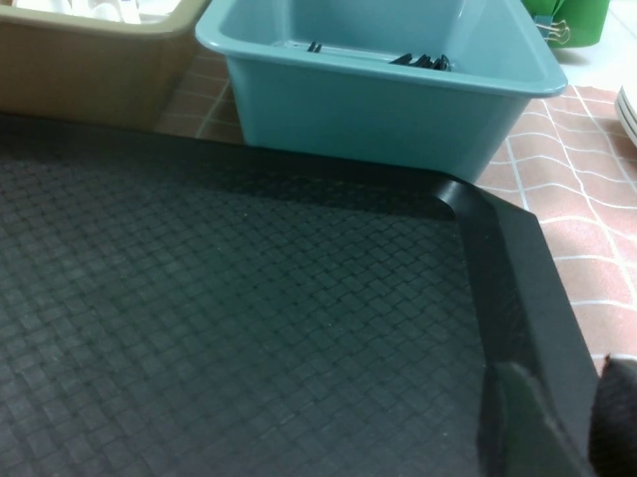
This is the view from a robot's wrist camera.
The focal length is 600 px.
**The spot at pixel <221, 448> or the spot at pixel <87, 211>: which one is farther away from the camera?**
That would be the spot at pixel <87, 211>.

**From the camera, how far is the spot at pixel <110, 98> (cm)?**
40.6 centimeters or so.

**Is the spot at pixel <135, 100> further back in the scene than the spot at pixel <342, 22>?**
no

